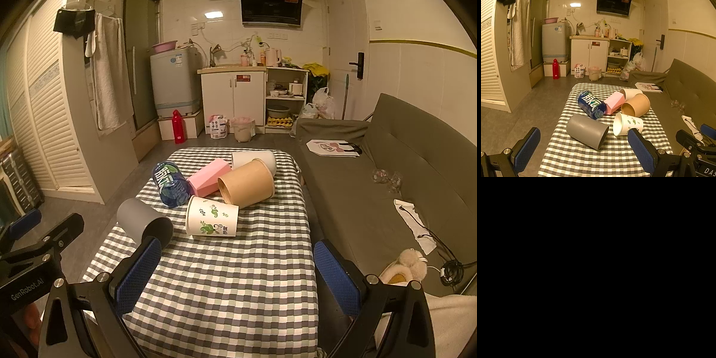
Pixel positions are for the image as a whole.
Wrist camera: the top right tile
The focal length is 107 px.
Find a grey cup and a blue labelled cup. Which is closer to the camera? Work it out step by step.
Grey cup: at (586, 131), depth ≈ 25.1 cm
Blue labelled cup: at (591, 104), depth ≈ 34.9 cm
Depths: 25.1 < 34.9
Answer: grey cup
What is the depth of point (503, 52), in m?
0.830
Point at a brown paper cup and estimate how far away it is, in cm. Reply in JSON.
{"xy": [636, 105], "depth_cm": 33.6}
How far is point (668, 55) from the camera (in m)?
1.101
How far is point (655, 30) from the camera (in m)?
1.326
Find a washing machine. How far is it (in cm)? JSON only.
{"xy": [554, 43], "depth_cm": 175.1}
